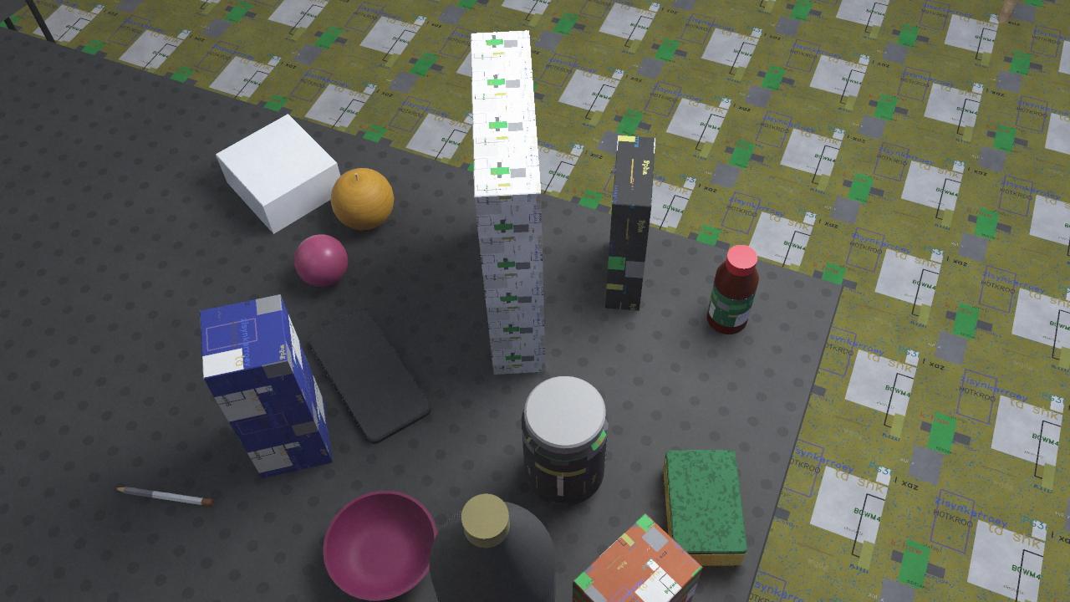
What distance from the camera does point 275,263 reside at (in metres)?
1.129

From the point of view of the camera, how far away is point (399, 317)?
3.552ft

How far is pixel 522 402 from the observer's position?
1019 mm

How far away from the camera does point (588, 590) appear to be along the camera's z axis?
0.778 m

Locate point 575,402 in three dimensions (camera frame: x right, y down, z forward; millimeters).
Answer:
(36, 91, 875)

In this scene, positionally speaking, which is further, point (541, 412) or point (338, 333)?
point (338, 333)

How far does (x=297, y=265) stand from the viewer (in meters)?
1.076

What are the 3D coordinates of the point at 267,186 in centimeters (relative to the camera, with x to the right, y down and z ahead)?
(-30.7, -13.1, 112.7)

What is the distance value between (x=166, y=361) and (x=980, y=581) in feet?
4.370

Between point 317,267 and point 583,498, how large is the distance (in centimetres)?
38.2

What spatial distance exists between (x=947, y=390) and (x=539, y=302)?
119.3 cm

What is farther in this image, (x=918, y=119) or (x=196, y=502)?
(x=918, y=119)

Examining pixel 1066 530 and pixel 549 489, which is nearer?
pixel 549 489

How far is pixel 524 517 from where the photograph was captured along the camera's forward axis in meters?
0.678

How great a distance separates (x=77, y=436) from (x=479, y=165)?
52.7cm

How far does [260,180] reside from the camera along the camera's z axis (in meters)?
1.134

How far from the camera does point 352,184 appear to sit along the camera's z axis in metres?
1.108
